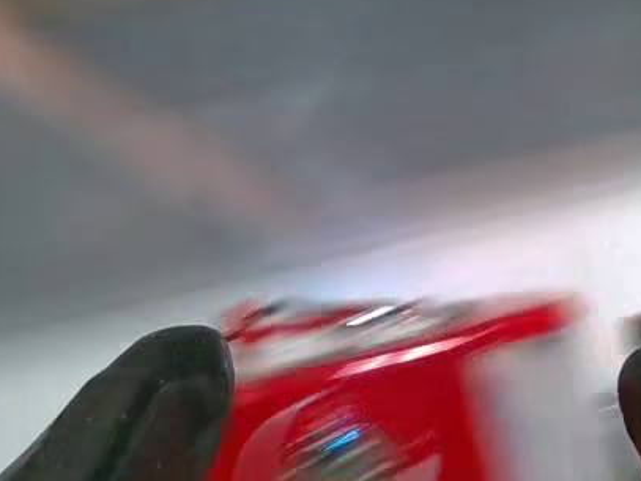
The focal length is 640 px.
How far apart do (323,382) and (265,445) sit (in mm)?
37

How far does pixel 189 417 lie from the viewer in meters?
0.083

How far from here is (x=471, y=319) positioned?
30.4 cm

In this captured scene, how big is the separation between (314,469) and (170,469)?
0.207 m

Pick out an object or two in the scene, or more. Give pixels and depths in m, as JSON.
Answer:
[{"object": "red coffee machine", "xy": [389, 467], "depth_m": 0.273}]

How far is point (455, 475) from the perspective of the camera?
0.906 feet

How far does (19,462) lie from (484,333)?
0.252 m

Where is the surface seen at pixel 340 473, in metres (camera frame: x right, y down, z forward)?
(0.009, 0.101, 0.270)

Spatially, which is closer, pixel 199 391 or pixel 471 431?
pixel 199 391

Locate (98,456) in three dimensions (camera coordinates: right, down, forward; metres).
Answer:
(-0.022, 0.022, 0.064)

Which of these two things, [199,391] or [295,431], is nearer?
[199,391]

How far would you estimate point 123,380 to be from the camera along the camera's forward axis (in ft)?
0.249

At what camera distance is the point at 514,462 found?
27.9 centimetres

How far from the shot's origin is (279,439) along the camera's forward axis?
0.895 ft

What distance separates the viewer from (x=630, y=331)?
52.6cm

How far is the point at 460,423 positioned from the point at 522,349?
0.151 feet

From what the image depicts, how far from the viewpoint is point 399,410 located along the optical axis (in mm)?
277
